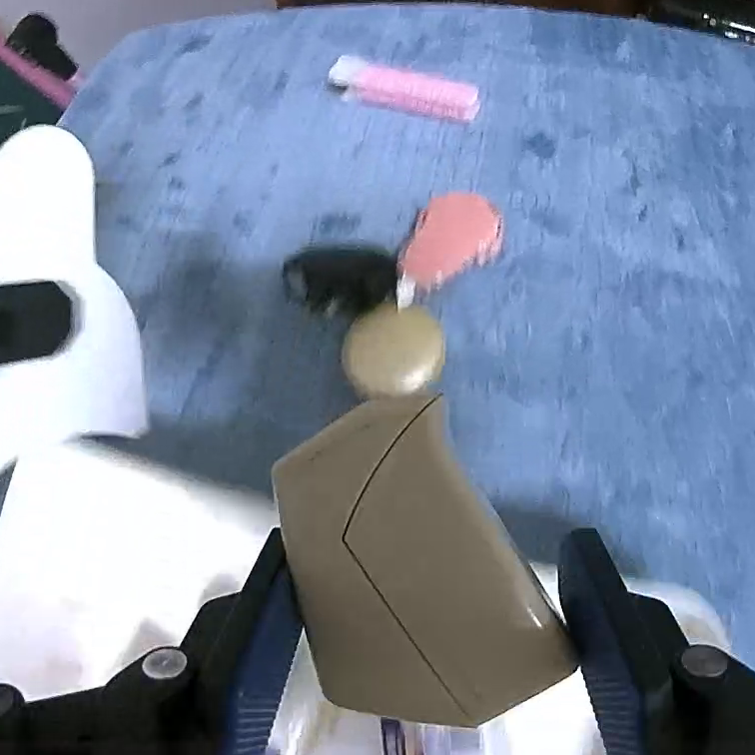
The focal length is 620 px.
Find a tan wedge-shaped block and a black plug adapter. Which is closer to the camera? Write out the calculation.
Tan wedge-shaped block: at (418, 568), depth ≈ 9.5 cm
Black plug adapter: at (334, 276), depth ≈ 31.3 cm
Comparison: 9.5 < 31.3
Closer: tan wedge-shaped block
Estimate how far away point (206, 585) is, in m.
0.287
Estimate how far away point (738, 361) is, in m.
0.293
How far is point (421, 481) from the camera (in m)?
0.098
